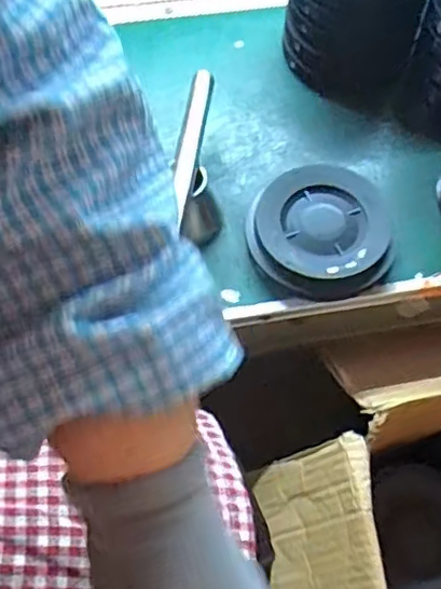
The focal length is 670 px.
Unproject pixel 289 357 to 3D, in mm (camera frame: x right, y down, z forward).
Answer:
(72, 66, 697)

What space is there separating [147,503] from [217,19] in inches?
21.69

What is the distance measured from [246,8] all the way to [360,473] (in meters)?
0.464

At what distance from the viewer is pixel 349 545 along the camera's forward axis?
0.488 m

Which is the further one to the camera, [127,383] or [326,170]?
[326,170]

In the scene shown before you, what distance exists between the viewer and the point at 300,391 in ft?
2.342

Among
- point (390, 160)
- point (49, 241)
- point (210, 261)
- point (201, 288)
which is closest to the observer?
point (49, 241)

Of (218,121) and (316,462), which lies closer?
(316,462)

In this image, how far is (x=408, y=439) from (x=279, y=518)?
0.512ft

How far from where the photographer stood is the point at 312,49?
62.2 centimetres

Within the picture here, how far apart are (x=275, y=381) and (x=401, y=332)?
0.141m

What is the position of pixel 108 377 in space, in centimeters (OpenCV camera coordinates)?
(-3.5, 2.6, 21.1)

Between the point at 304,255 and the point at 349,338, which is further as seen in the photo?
the point at 349,338

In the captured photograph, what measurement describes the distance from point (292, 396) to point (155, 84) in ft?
1.132

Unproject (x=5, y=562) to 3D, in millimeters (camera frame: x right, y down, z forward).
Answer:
(-106, 133, 342)

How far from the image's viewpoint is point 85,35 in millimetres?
225

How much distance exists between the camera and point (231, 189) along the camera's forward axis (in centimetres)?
58.0

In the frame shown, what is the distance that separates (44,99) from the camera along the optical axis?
19.4 centimetres

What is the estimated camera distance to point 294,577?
1.710 feet

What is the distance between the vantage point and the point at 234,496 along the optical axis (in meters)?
0.386

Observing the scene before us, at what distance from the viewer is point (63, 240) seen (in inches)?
8.25

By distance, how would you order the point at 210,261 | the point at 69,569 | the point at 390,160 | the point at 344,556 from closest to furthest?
1. the point at 69,569
2. the point at 344,556
3. the point at 210,261
4. the point at 390,160

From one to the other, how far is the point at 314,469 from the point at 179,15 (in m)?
0.456
